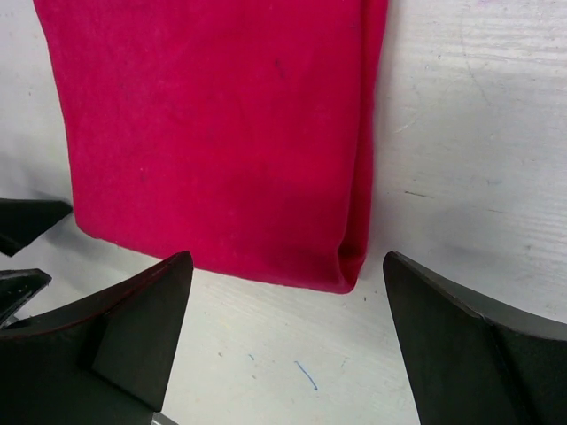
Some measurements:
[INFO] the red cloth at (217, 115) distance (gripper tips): 3.4 inches
